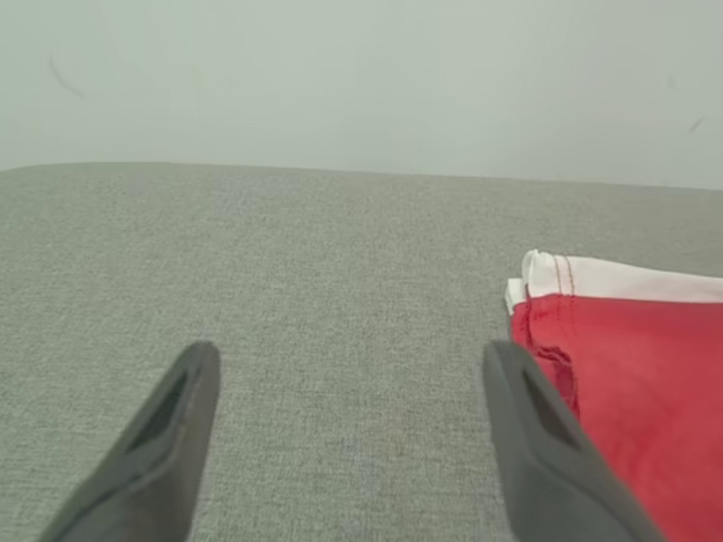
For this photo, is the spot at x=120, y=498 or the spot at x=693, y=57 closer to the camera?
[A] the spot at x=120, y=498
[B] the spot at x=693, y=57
[A]

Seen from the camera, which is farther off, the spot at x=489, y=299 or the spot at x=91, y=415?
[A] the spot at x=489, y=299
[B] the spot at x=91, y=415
[A]

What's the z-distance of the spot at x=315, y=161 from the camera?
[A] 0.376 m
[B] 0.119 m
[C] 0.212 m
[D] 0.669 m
[D]

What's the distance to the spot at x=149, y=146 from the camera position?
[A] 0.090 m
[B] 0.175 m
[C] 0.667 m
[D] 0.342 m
[C]

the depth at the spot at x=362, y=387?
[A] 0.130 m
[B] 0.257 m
[B]

